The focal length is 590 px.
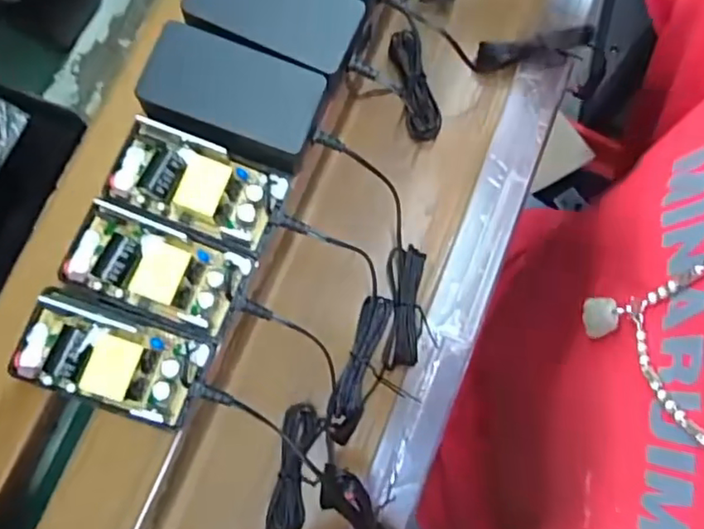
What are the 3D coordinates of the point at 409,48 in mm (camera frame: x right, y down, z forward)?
(40, -149, 405)

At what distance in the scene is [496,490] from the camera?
17.32 inches

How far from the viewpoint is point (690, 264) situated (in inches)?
9.96

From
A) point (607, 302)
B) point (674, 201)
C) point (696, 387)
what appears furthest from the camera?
point (607, 302)

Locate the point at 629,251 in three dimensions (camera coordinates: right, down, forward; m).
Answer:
(0.148, -0.007, 0.313)

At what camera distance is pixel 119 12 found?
0.424m

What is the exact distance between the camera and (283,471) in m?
0.344

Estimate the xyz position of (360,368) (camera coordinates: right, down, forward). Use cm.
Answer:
(0.5, 6.2, 35.0)

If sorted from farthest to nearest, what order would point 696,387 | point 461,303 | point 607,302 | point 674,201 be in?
point 461,303 > point 607,302 > point 674,201 > point 696,387

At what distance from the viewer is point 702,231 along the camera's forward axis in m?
0.250

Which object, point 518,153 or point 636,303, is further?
point 518,153

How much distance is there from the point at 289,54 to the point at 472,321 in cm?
19.2

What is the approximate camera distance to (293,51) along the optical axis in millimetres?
321

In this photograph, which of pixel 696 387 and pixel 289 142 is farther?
pixel 289 142

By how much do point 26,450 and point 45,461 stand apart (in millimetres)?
12

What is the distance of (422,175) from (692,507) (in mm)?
247

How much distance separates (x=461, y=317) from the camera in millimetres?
366

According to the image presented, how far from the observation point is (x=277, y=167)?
0.336 meters

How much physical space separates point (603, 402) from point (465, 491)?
0.205 metres

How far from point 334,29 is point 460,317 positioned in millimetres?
185

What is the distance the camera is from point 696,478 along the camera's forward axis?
0.225 metres

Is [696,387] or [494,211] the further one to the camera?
[494,211]

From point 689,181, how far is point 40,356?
32.8cm
